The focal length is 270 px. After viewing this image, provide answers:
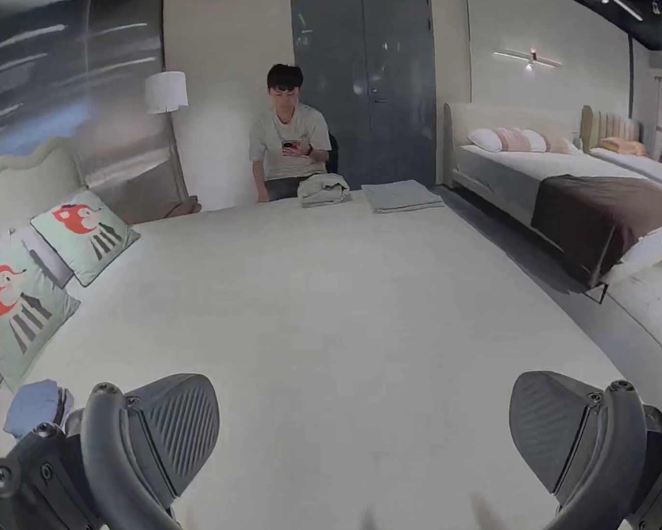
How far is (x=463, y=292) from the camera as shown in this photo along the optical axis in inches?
22.88

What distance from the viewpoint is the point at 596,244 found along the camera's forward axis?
0.954m

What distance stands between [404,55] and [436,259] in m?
2.555

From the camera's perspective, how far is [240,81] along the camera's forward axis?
217.2 cm

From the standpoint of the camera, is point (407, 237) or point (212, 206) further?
point (212, 206)

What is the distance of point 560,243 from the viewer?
123.2 centimetres

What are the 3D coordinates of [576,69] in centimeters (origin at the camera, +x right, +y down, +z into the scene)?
(321.9, -260.0, 197.3)

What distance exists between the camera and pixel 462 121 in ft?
7.571

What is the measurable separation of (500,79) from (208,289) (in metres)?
3.410

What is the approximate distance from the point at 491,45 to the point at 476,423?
3463 millimetres

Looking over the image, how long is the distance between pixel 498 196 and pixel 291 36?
239.7 cm

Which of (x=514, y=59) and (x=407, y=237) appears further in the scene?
(x=514, y=59)

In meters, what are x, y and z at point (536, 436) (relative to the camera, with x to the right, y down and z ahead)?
(0.070, 0.064, 0.067)

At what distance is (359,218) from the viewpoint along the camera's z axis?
39.23 inches

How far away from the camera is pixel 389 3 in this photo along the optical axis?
1829mm

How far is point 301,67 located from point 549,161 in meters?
2.447

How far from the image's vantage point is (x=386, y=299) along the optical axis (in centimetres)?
60.1

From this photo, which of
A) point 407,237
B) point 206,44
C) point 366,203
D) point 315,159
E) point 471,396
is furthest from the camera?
point 206,44

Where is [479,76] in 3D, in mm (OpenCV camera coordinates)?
(1565, -2049, 2190)

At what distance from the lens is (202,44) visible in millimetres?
1933

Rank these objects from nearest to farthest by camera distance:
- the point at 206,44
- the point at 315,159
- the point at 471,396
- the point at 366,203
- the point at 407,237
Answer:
the point at 471,396
the point at 407,237
the point at 366,203
the point at 315,159
the point at 206,44

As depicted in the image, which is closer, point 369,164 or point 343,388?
point 343,388

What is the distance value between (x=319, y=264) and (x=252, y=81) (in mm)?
2365
